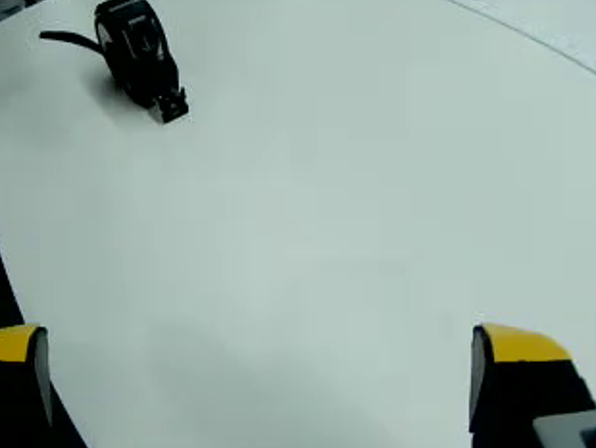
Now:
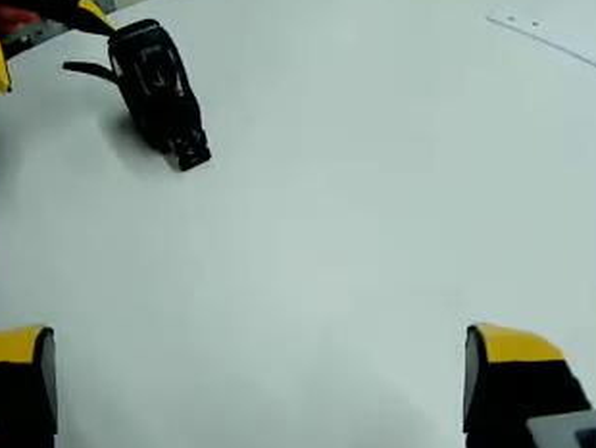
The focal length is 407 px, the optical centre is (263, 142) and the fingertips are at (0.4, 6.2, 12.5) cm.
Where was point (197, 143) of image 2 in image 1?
[177, 98]
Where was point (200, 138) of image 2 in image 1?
[180, 94]
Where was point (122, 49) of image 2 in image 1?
[110, 19]
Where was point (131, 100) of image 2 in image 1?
[115, 64]
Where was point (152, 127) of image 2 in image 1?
[136, 87]
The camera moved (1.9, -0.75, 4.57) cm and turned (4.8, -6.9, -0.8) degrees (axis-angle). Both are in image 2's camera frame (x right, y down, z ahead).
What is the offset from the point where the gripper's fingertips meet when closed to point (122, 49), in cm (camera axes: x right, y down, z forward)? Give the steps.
In image 1: (110, 19)
Lens distortion: large, but it has little effect on this depth
With the camera's turn undone = (110, 19) rotated by (-4.8, 6.9, 0.8) degrees = (168, 57)
Shift in x = 168 − 122 = 46 px
Pixels from centre = 168 − 263 = -95 px
Depth = (focal length × move right − pixels from centre × move ahead) ÷ shift = (407 × 1.9 − (-95) × 4.57) ÷ 46 = (773.3 − (-434.15)) ÷ 46 = 1207.45 ÷ 46 = 26.2 cm
Right of the camera ≈ -9.7 cm
Down from the camera ≈ -6.4 cm
From the fingertips = (right, down, depth) − fingertips = (-9.7, -6.4, 26.2) − (0.4, 6.2, 12.5) = (-10.1, -12.6, 13.7) cm
Between the fingers? no
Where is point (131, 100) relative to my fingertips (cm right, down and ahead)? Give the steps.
In image 1: (115, 64)
Lens distortion: small
With the camera's turn undone = (115, 64) rotated by (-4.8, 6.9, 0.8) degrees = (171, 99)
Shift in x = 171 − 131 = 40 px
Pixels from centre = 171 − 263 = -92 px
Depth = (focal length × move right − pixels from centre × move ahead) ÷ shift = (407 × 1.9 − (-92) × 4.57) ÷ 40 = (773.3 − (-420.44)) ÷ 40 = 1193.74 ÷ 40 = 29.8 cm
Right of the camera ≈ -10.0 cm
Down from the camera ≈ -3.2 cm
From the fingertips = (right, down, depth) − fingertips = (-10.0, -3.2, 29.8) − (0.4, 6.2, 12.5) = (-10.4, -9.4, 17.3) cm
Between the fingers? no
